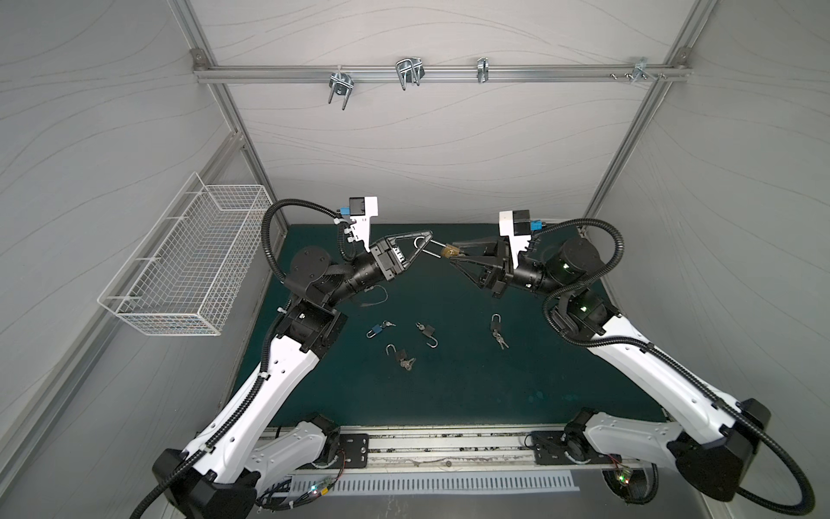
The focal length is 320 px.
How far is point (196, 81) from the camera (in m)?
0.798
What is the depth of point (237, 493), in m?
0.394
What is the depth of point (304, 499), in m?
0.676
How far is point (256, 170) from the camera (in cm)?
104.0
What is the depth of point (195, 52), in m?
0.771
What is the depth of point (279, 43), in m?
0.789
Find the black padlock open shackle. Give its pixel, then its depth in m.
(429, 330), 0.951 m
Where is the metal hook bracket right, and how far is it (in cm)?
(640, 69), 78.4 cm
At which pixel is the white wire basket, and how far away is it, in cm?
(189, 270), 70.4 cm
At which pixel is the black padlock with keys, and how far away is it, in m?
(401, 355), 0.903 m
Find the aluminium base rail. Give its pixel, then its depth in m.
(345, 448), 0.748 m
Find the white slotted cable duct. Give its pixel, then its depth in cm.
(301, 484), 71.3 cm
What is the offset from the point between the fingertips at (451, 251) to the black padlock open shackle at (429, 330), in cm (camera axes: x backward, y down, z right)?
-39.6, 23.4, -3.2
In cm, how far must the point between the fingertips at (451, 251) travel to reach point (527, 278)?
13.5
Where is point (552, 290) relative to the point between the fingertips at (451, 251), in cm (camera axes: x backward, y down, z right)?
2.4, 6.6, 16.8
